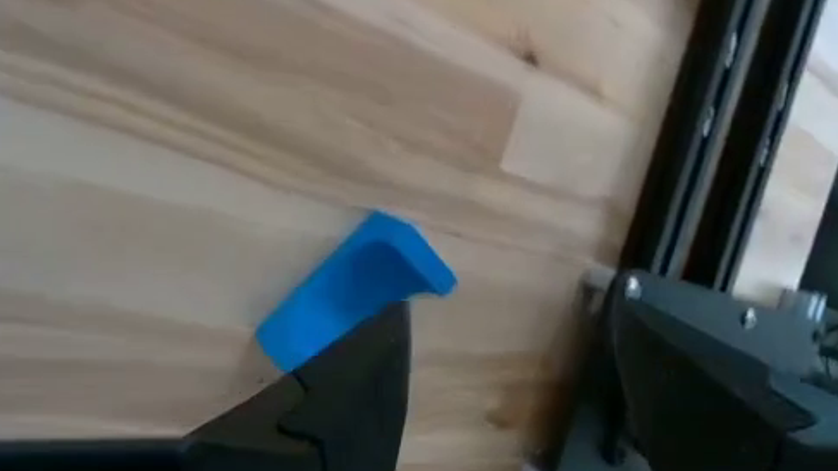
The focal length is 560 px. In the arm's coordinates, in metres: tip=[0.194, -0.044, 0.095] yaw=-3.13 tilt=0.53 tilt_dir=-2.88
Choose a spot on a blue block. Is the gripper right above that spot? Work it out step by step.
Blue block: at (384, 267)
Spot straight below the gripper: (342, 214)
Gap right in the picture ≈ 0.012 m
Gap up in the picture ≈ -0.020 m
Picture right, in the arm's axes = (cos(yaw), sin(yaw)) = (cos(-3.13), sin(-3.13)) = (-1.000, -0.012)
Picture up, in the arm's axes = (-sin(yaw), cos(yaw)) = (0.012, -1.000)
Move = gap right × picture right + gap up × picture up = 0.012 × (-1.000, -0.012) + (-0.020) × (0.012, -1.000) = (-0.012, 0.020) m
Target = tip + move = (0.194, -0.044) + (-0.012, 0.020) = (0.182, -0.024) m
Distance to move = √((-0.012)² + 0.020²) = 0.023 m
Lined up (within 0.02 m)? 0.023 ≥ 0.02, so no
